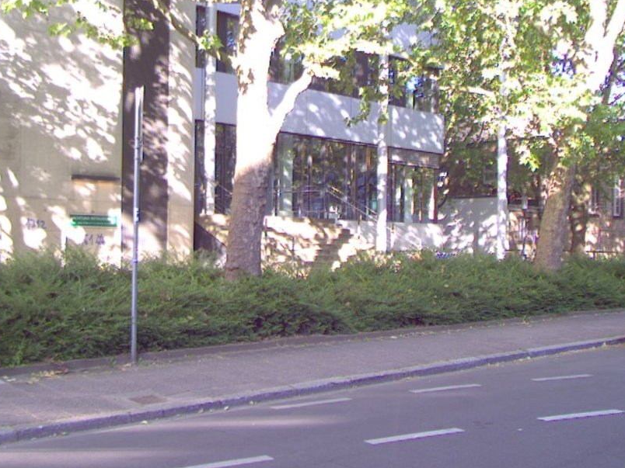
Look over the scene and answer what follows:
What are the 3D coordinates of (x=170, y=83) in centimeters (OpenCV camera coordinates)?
(-359, -368, 1928)

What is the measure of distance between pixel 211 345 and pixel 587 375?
471cm

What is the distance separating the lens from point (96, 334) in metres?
8.92

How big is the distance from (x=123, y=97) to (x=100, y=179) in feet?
6.76

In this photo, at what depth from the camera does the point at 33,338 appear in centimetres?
862

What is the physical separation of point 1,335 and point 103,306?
1282mm

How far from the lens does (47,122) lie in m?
16.9

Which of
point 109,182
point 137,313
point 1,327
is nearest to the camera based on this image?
point 1,327

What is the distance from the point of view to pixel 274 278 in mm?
11505

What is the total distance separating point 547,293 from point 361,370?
26.4ft

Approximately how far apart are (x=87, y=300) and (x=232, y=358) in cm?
196

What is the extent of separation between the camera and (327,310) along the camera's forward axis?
1176 cm

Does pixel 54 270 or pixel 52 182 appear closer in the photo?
pixel 54 270

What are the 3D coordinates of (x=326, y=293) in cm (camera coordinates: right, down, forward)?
(19, 91, 1225)

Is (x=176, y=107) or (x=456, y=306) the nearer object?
(x=456, y=306)

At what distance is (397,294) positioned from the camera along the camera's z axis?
13.1m

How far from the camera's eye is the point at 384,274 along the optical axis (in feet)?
47.7

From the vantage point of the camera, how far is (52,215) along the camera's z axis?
16952mm

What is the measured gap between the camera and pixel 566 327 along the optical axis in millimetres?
14558

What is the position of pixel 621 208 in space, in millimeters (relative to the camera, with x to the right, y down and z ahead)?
(20773, -1666, 54573)

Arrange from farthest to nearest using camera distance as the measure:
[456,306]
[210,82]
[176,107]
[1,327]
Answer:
[210,82] > [176,107] > [456,306] > [1,327]

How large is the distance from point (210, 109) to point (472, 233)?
26.7m

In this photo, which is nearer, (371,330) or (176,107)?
(371,330)
